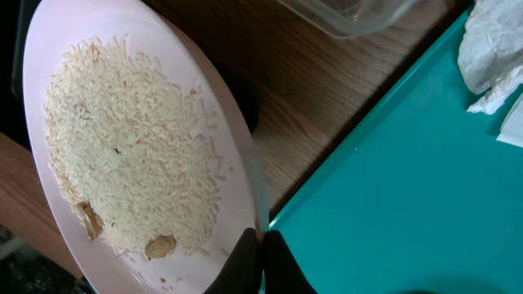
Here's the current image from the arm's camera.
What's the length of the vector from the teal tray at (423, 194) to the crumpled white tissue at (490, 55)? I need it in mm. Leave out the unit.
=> 120
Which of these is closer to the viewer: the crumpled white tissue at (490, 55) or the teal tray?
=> crumpled white tissue
